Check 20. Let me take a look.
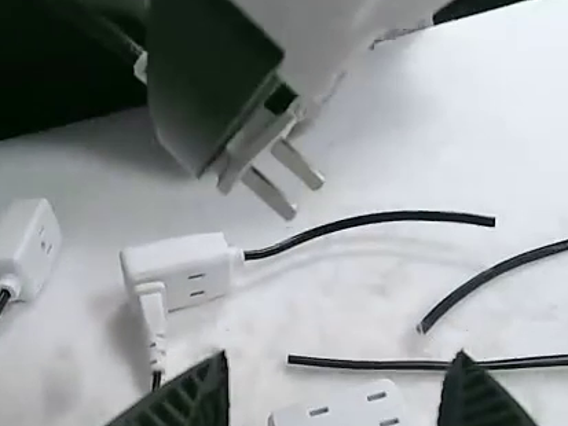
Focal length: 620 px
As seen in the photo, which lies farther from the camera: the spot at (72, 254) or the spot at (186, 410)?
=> The spot at (72, 254).
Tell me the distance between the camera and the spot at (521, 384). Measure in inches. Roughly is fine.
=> 9 in.
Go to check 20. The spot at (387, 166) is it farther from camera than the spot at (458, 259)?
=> Yes.
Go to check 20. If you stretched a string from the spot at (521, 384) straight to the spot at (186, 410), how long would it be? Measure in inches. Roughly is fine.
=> 6 in.
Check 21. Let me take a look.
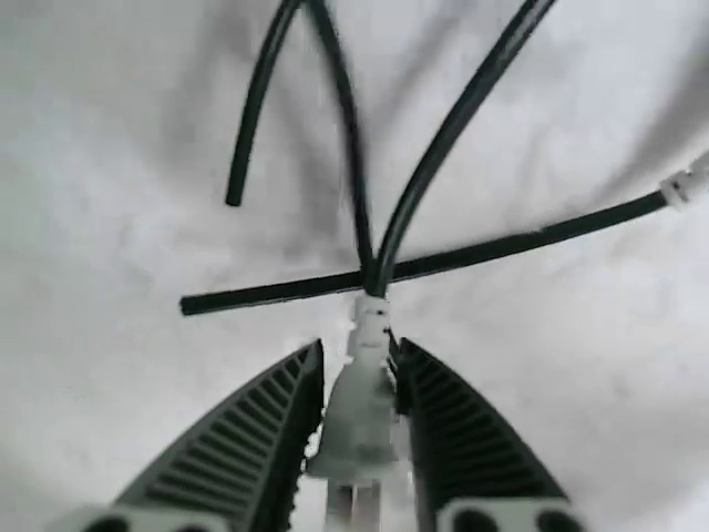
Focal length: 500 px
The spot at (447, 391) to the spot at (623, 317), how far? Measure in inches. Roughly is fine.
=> 2 in.
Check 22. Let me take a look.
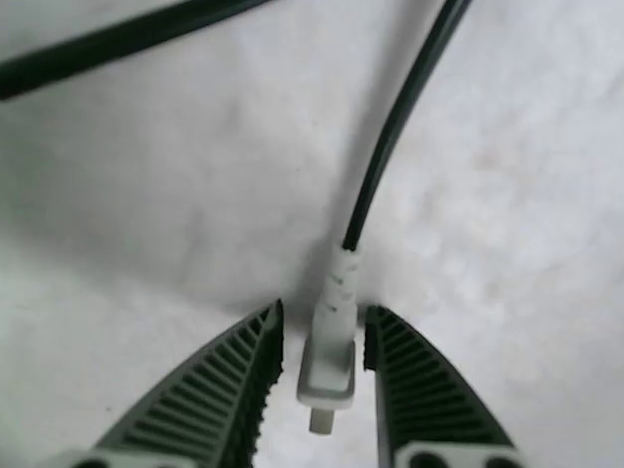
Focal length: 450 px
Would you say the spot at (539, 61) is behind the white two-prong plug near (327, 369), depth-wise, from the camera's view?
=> No.
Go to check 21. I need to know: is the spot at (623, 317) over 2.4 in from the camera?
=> Yes.
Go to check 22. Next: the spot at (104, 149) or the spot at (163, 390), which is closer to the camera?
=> The spot at (163, 390).
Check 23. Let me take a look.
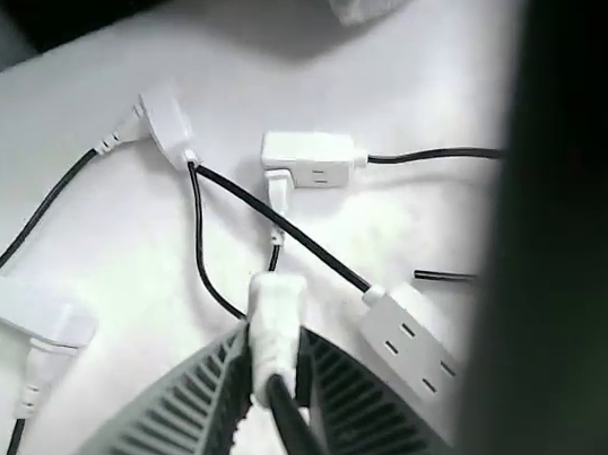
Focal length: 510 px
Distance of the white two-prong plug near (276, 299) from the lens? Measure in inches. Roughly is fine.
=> 5 in.
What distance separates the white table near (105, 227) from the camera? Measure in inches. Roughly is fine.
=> 10 in.
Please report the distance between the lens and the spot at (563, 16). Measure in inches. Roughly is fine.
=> 10 in.
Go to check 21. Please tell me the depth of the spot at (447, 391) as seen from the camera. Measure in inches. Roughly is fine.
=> 4 in.
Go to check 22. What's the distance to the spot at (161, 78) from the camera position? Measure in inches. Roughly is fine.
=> 4 in.
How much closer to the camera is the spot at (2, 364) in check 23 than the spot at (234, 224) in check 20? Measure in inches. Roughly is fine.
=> 2 in.
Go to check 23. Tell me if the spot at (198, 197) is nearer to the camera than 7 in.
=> No.
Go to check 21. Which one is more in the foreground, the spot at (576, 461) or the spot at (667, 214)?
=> The spot at (667, 214).
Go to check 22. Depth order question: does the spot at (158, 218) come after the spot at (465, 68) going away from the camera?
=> Yes.
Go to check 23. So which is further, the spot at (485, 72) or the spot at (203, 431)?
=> The spot at (485, 72).
